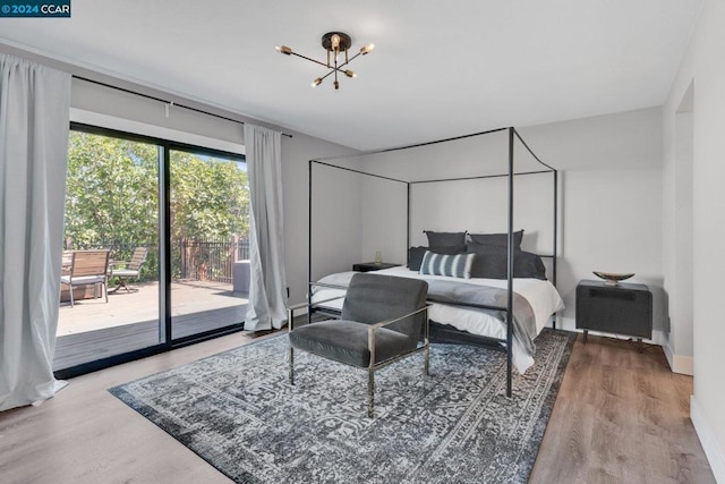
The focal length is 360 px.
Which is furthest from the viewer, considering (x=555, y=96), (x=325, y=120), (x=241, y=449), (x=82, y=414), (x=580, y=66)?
(x=325, y=120)

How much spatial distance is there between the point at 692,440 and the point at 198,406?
2.98 meters

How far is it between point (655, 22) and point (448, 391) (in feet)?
8.96

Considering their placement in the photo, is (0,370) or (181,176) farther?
(181,176)

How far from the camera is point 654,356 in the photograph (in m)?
3.36

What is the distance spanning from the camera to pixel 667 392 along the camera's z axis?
8.59 ft

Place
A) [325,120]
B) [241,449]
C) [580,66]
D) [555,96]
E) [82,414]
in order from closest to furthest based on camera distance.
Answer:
[241,449]
[82,414]
[580,66]
[555,96]
[325,120]

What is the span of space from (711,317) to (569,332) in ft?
7.87

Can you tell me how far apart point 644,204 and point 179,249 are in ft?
15.9

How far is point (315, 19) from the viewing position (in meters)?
2.21

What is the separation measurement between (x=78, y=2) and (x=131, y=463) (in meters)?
2.55

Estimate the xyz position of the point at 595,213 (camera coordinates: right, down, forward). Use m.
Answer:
(2.59, -0.32, 4.03)

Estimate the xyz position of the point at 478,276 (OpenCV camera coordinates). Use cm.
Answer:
(129, 38, 402)

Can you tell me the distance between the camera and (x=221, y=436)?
2090 mm

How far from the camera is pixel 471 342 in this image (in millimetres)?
2840

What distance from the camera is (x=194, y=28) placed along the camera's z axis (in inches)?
90.7

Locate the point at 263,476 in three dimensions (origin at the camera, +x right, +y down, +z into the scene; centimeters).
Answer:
(-48, 114, 176)

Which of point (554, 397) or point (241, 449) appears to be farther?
point (554, 397)

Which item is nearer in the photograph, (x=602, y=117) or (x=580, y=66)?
(x=580, y=66)

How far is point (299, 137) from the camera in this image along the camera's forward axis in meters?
4.77

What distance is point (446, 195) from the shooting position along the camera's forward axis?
5.05 m

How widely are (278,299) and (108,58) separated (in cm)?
275

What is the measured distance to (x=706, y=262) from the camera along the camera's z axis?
1.95 meters
